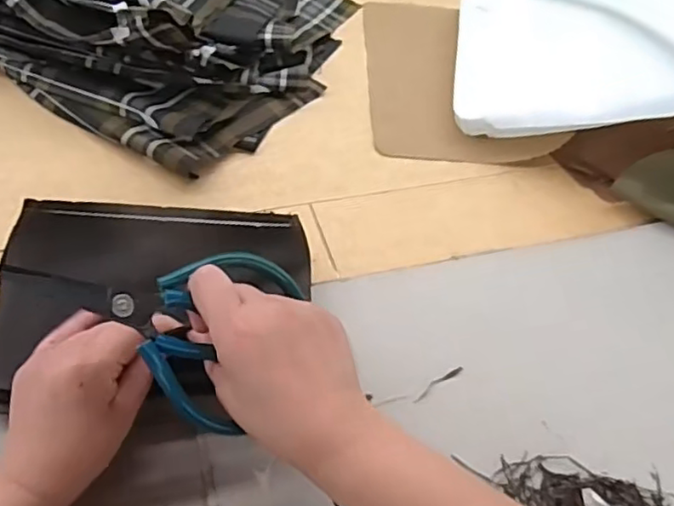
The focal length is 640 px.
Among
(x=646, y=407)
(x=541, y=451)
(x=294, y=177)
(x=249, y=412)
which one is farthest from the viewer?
(x=294, y=177)

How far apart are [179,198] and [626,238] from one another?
14.95 inches

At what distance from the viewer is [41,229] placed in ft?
1.46

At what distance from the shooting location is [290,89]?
0.61 meters

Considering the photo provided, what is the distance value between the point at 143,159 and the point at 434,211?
0.26 metres

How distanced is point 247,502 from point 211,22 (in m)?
0.45

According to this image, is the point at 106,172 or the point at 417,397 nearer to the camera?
the point at 417,397

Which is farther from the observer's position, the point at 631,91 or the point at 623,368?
the point at 631,91

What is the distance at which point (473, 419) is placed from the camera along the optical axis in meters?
0.46

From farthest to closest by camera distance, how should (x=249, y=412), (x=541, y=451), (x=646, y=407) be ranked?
1. (x=646, y=407)
2. (x=541, y=451)
3. (x=249, y=412)

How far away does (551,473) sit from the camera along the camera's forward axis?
0.44m

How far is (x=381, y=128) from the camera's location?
0.62 meters

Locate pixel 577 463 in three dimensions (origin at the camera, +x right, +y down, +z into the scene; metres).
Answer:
(0.158, 0.141, 0.448)

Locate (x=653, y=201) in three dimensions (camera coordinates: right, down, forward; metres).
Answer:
(0.268, -0.045, 0.586)

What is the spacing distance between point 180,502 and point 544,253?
35.3 centimetres

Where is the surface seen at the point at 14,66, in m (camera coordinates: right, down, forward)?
(-0.305, -0.176, 0.567)

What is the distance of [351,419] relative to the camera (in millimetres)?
329

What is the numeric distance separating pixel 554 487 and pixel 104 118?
0.45 metres

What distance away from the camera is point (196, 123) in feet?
1.80

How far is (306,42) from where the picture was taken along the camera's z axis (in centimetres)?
65.2

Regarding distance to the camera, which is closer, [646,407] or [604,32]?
[646,407]

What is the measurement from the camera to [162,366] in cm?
34.2

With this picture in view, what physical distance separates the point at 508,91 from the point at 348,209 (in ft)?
0.64
